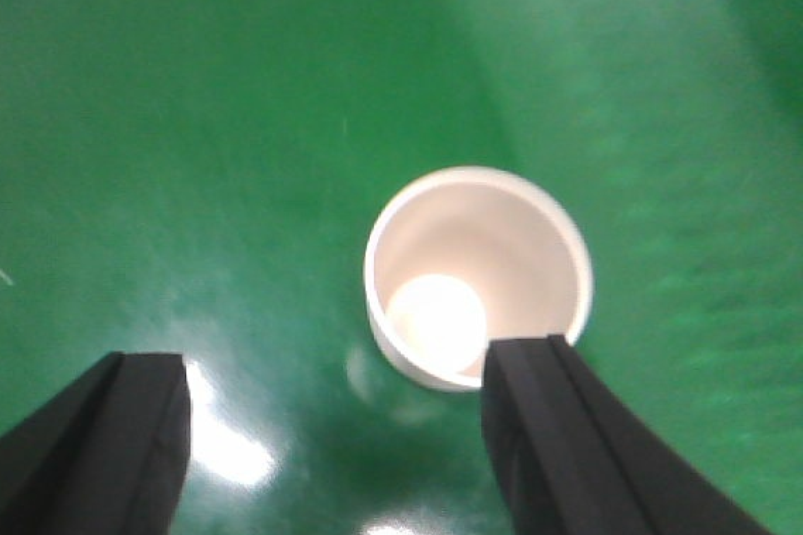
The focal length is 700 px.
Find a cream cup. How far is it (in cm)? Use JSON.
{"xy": [479, 274], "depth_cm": 33.1}
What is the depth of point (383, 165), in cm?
38.2
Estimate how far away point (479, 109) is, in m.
0.39
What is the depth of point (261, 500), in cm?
32.2
